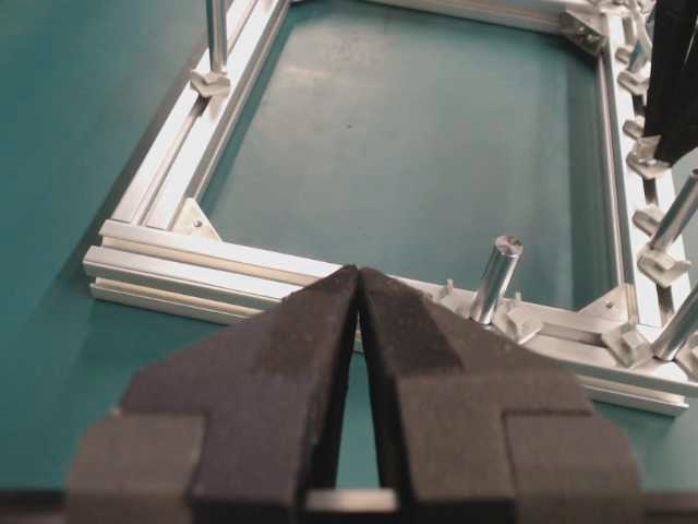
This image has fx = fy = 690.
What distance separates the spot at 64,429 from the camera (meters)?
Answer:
0.308 meters
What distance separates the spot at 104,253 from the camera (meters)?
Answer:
0.342 meters
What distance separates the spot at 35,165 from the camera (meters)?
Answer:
0.415 meters
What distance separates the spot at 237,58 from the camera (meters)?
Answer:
0.467 meters
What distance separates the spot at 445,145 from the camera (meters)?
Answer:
0.458 meters
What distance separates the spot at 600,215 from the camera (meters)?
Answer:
0.427 meters
